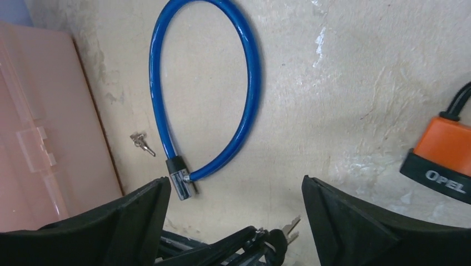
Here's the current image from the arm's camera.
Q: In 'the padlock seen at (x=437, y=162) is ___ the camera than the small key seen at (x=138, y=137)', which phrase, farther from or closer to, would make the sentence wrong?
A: farther from
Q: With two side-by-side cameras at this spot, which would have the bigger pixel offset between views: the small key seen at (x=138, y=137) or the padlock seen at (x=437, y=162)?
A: the padlock
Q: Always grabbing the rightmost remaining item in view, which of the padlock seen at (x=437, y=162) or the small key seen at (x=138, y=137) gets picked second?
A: the small key
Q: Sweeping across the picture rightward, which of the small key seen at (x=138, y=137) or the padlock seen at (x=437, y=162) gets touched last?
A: the padlock
